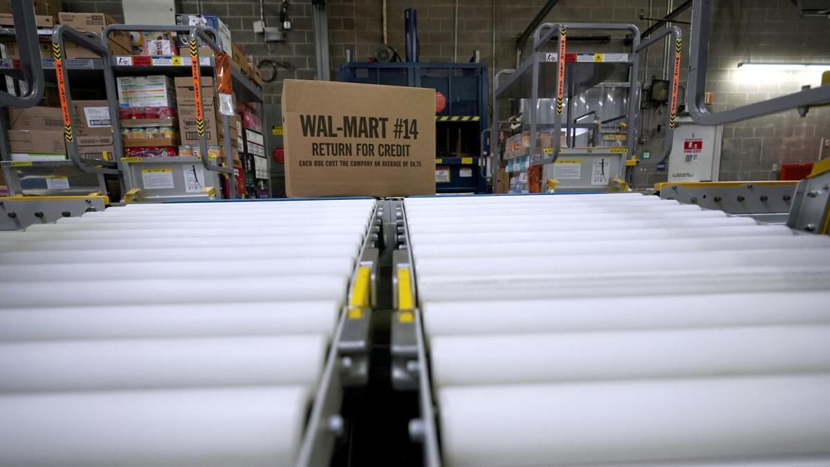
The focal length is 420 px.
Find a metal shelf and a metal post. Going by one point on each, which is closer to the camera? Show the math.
Metal shelf: pixel (182, 70), depth ≈ 336.9 cm
Metal post: pixel (67, 97), depth ≈ 256.5 cm
Compare the depths: 256.5 < 336.9
Closer: metal post
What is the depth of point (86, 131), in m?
3.347
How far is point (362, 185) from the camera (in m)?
2.115
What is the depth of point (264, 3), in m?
4.932
